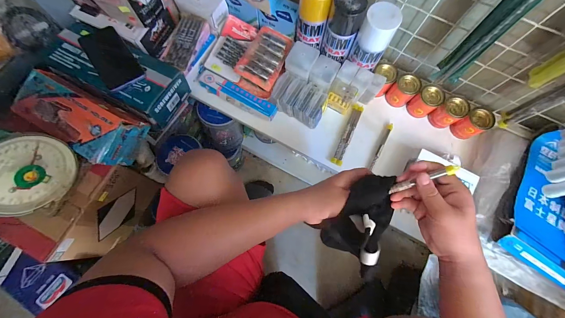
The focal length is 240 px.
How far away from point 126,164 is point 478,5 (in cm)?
72.5

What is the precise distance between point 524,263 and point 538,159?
223 mm

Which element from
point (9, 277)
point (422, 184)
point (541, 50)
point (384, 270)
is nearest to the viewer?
point (422, 184)

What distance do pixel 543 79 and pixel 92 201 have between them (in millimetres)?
829

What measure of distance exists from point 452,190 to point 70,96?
678 mm

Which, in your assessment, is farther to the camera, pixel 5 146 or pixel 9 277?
pixel 9 277

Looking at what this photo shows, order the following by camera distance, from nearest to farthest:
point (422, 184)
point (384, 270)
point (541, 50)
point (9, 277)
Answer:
point (422, 184)
point (541, 50)
point (9, 277)
point (384, 270)

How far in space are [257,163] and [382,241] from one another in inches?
20.90

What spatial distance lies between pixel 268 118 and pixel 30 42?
536 millimetres

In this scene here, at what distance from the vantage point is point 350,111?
582 millimetres

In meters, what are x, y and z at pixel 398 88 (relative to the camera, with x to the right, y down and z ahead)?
(0.266, -0.161, 0.557)

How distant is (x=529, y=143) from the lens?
20.44 inches

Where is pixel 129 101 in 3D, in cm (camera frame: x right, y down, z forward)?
(-31.3, -11.7, 49.6)

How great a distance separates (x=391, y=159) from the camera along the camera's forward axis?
56.1cm

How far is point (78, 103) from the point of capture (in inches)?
17.94

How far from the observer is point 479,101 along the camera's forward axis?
0.577 metres

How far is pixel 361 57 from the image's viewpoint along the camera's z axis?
499 millimetres

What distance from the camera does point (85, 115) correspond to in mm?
447

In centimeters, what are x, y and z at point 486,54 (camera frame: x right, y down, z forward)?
(41.0, -21.0, 48.9)

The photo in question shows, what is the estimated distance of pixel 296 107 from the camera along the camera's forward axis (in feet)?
1.785

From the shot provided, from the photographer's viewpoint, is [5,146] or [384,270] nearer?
[5,146]

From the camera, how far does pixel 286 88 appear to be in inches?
21.65

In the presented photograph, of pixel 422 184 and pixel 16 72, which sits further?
pixel 16 72
